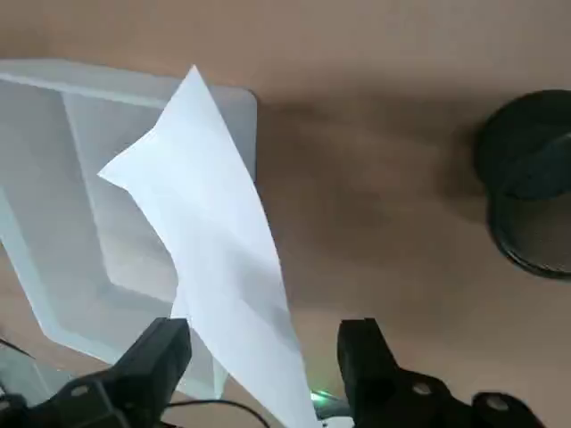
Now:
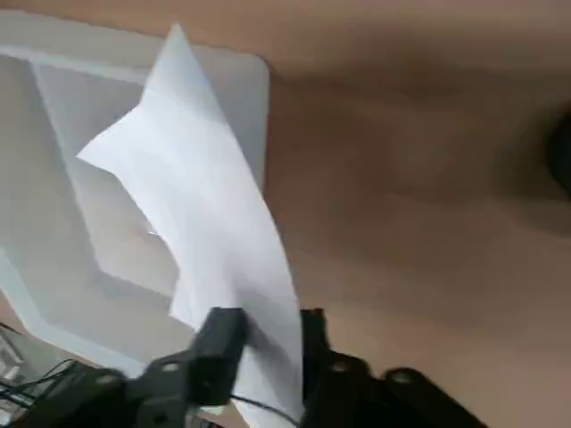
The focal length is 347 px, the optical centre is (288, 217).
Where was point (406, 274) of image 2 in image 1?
[378, 268]
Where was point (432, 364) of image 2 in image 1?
[409, 355]
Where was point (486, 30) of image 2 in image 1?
[417, 68]
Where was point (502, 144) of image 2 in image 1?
[441, 153]
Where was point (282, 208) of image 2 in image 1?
[271, 214]
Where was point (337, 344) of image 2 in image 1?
[324, 341]
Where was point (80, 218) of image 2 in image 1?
[94, 231]
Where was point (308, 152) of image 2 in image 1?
[290, 165]
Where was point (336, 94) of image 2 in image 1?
[310, 118]
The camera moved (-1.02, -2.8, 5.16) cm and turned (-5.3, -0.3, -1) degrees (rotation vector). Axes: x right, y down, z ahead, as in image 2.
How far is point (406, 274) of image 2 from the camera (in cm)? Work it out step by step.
In image 1: (378, 268)
Lens distortion: small
Corrected for the turn = (378, 268) rotated by (5.3, 0.3, 1) degrees = (378, 237)
Parallax in y = 237 − 274 = -37 px
Pixels from centre = 237 − 217 = 20 px
Depth = (focal length × move down − pixels from centre × move ahead) ÷ parallax = (347 × (-2.8) − 20 × 5.16) ÷ (-37) = (-971.6 − 103.2) ÷ (-37) = -1074.8 ÷ (-37) = 29.0 cm
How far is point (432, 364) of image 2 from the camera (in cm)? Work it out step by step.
In image 1: (409, 355)
Lens distortion: small
Corrected for the turn = (409, 355) rotated by (5.3, 0.3, 1) degrees = (405, 321)
Parallax in y = 321 − 364 = -43 px
Pixels from centre = 321 − 217 = 104 px
Depth = (focal length × move down − pixels from centre × move ahead) ÷ parallax = (347 × (-2.8) − 104 × 5.16) ÷ (-43) = (-971.6 − 536.64) ÷ (-43) = -1508.24 ÷ (-43) = 35.1 cm
